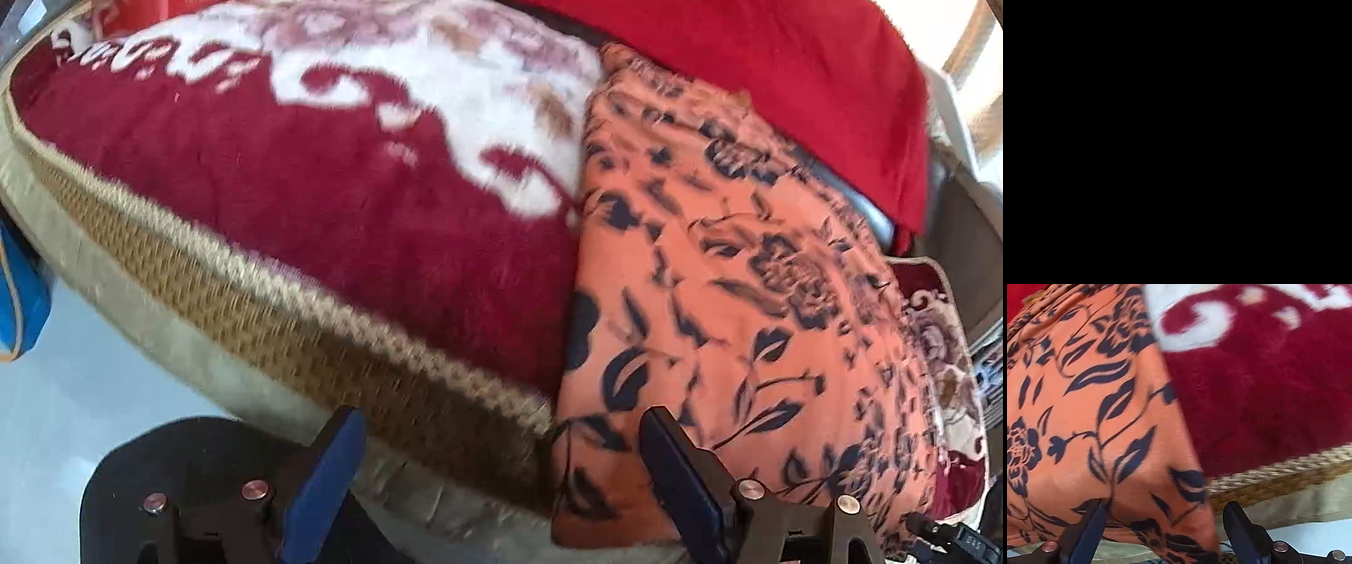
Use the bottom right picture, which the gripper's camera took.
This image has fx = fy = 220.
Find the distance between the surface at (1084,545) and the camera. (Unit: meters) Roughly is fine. It's 0.07 meters away.
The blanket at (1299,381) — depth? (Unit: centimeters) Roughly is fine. 10 centimeters from the camera.
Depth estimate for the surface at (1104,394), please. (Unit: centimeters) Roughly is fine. Somewhere near 12 centimeters.
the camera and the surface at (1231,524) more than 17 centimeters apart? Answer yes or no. No.
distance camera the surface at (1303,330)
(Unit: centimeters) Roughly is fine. 10 centimeters or so.
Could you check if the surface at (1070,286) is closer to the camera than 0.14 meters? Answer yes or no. No.
